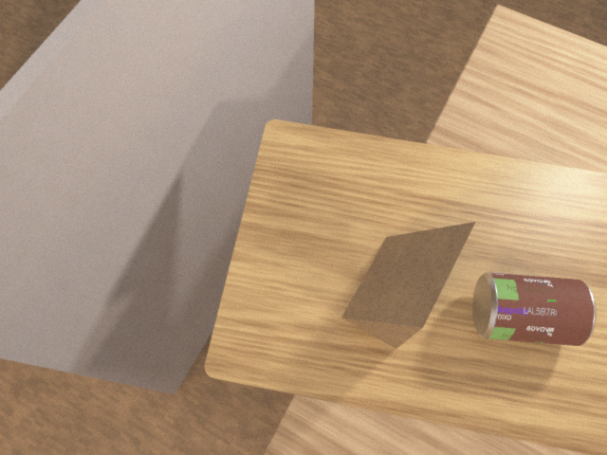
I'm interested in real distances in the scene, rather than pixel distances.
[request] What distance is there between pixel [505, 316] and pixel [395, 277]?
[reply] 121 millimetres.
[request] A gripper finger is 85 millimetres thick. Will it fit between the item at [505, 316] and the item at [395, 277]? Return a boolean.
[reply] False
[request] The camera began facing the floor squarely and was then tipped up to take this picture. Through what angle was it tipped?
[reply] 21 deg.
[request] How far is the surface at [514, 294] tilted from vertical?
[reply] 81 deg.
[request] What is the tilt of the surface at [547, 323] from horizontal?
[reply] 37 deg.
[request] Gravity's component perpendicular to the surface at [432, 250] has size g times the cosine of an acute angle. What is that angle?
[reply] 63 deg.
